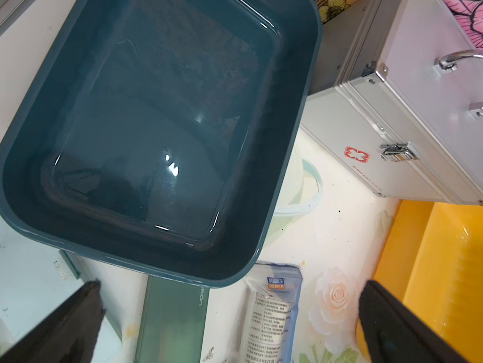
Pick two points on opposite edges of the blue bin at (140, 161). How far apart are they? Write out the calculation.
Actual span: about 25.3 cm
Edges: (49, 52), (296, 131)
Span in pixels = sqrt((296 - 49)^2 + (131 - 52)^2) = 259 px
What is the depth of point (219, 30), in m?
0.361
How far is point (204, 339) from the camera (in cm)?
32.8
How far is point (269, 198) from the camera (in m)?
0.304
